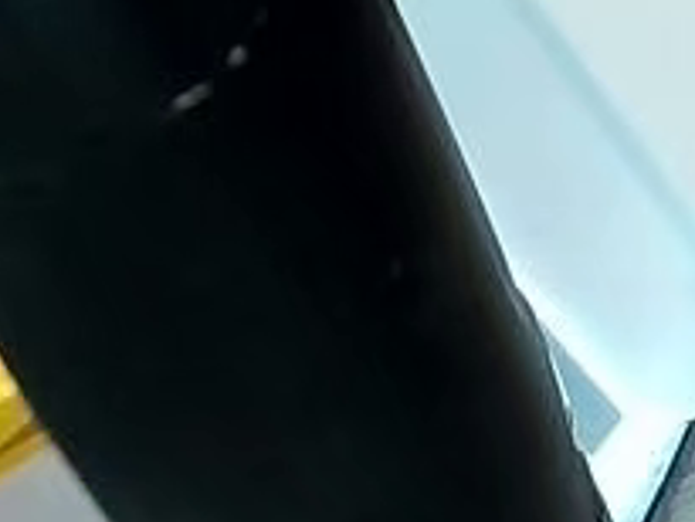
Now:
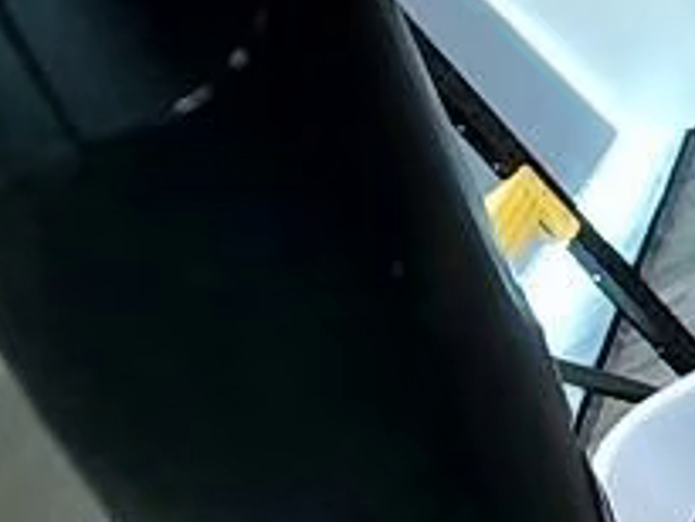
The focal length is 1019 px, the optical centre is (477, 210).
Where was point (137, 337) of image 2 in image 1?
on the gripper
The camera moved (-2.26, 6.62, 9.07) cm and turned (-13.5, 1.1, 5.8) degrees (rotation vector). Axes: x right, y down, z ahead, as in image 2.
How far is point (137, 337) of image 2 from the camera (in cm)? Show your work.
In image 1: it moves with the camera, so can't triangulate
Depth by eye ≈ 6.2 cm
